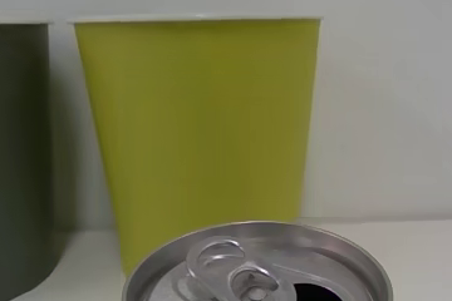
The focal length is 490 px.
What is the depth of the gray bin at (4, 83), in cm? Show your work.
Actual size ≈ 22.5 cm
Edge pixels: (7, 24), (7, 299)
Size in pixels = 299 − 24 = 275 px
Depth = focal length × actual size / size in pixels = 490 × 22.5 / 275 = 40.1 cm
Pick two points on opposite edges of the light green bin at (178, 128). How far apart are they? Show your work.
Actual size ≈ 16.9 cm
Edge pixels: (100, 147), (311, 104)
Size in pixels = √((311 − 100)² + (147 − 104)²) = 215 px
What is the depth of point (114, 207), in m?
0.410
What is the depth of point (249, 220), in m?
0.384
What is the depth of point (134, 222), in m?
0.390
